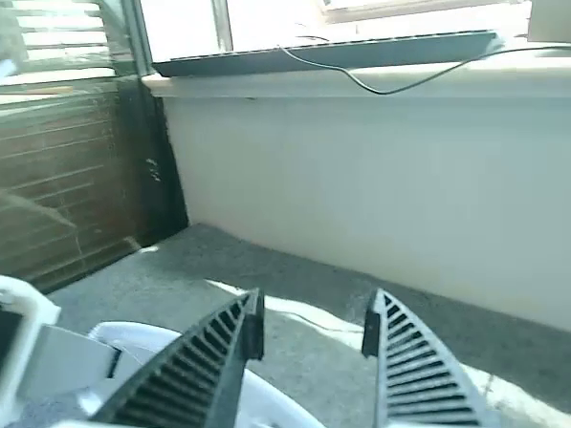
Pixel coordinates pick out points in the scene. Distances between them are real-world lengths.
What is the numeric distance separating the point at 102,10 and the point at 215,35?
0.197 m

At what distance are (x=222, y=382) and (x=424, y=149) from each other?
1.380ft

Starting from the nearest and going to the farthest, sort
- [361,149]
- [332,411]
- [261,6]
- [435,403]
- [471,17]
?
[435,403] → [332,411] → [361,149] → [471,17] → [261,6]

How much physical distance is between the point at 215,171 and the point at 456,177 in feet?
1.338

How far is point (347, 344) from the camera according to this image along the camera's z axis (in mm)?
468

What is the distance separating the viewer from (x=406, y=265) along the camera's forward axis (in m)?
0.542

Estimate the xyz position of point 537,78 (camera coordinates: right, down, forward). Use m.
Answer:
(0.202, -0.109, 0.343)

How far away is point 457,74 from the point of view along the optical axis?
38.0cm

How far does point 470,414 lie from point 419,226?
17.37 inches

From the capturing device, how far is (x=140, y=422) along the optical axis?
7.8 centimetres

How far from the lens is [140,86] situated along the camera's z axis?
716 millimetres

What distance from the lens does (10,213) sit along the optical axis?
63.5 cm

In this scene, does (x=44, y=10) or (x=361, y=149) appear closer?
(x=361, y=149)

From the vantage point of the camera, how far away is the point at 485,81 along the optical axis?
370 millimetres

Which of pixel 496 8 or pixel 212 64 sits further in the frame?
pixel 496 8

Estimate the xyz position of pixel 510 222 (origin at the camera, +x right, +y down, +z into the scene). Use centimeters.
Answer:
(22.9, 0.8, 43.4)

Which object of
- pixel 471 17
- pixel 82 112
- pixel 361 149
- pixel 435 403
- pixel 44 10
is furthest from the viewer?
pixel 471 17

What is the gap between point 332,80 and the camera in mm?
461

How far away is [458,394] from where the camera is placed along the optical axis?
9.0 cm

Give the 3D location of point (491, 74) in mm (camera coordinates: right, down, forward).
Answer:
(174, -118, 364)

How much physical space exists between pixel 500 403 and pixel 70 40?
711 millimetres

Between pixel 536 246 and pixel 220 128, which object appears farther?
pixel 220 128

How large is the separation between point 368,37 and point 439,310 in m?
0.313
